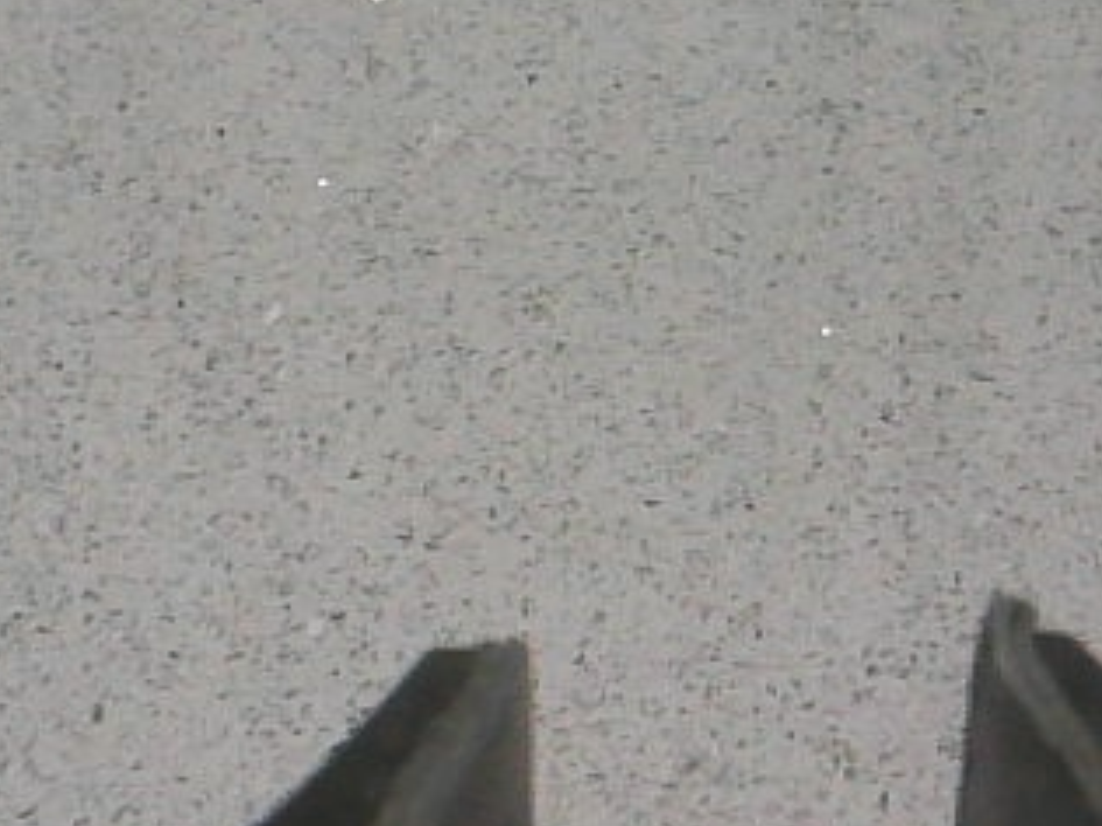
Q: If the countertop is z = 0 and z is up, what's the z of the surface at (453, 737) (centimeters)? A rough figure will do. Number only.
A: 20
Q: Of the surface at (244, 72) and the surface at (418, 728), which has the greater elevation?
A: surface at (418, 728)
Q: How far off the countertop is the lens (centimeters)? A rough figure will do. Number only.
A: 29
